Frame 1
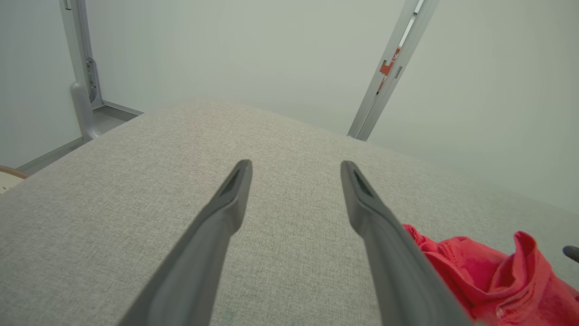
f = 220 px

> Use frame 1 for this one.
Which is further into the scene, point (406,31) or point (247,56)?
point (247,56)
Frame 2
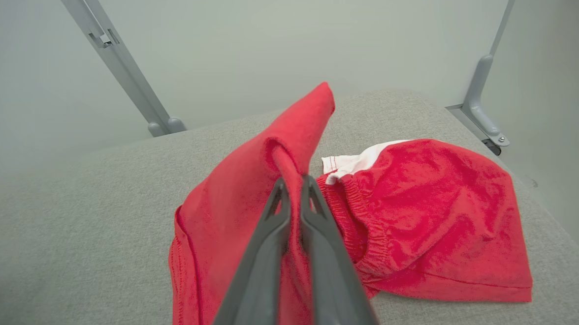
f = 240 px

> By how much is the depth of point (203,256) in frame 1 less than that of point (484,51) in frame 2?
63.1 centimeters
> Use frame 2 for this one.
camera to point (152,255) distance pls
roughly 26.7 centimeters
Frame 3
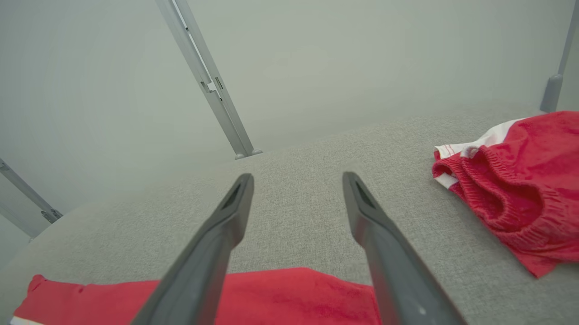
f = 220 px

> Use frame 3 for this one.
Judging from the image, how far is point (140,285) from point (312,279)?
roughly 20.4 centimeters
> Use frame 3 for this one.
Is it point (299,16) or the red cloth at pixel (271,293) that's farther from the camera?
point (299,16)
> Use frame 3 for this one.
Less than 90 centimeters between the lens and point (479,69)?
yes
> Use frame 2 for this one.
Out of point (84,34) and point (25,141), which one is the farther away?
point (25,141)
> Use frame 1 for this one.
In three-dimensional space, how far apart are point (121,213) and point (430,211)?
roughly 37.1 centimeters
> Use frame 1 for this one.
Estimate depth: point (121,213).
roughly 20.4 centimeters
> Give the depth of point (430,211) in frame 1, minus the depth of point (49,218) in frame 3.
-72.7 centimeters
